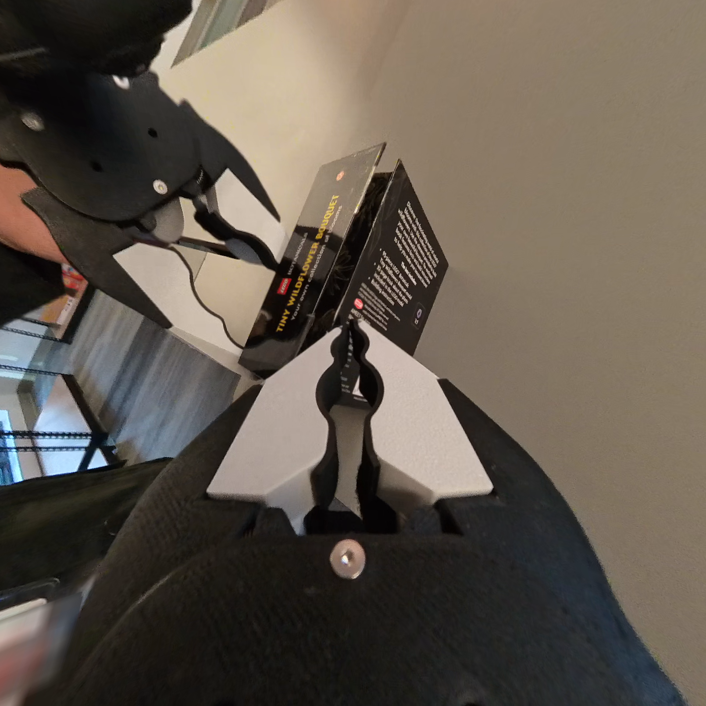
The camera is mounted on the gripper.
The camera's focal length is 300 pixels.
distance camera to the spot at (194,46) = 3.467 meters
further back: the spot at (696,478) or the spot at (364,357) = the spot at (696,478)
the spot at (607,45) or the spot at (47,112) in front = the spot at (47,112)
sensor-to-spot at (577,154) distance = 0.216 meters
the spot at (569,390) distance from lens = 0.183 meters
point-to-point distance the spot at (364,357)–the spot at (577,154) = 0.242 meters
